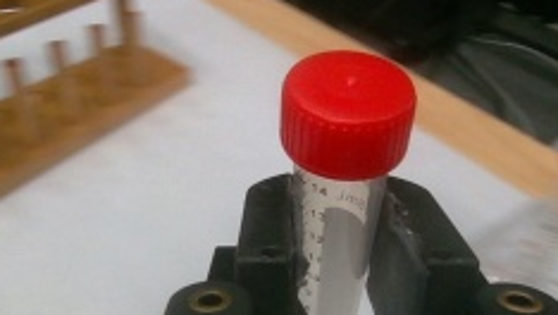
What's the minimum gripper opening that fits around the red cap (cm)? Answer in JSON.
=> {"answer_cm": 1.7}
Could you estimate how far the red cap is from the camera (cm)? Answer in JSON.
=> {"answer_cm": 6.3}
